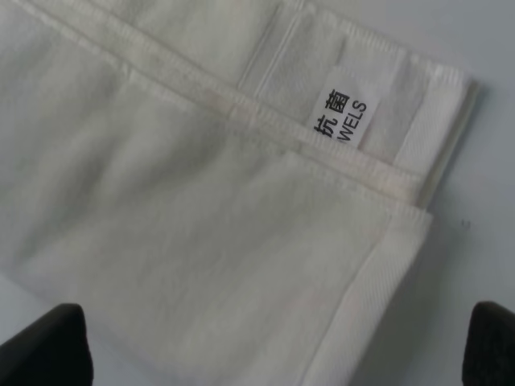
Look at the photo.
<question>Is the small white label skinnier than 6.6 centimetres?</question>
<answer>yes</answer>
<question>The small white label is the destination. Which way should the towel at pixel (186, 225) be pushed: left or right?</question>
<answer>right</answer>
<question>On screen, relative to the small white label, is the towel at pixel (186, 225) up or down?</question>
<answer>down</answer>
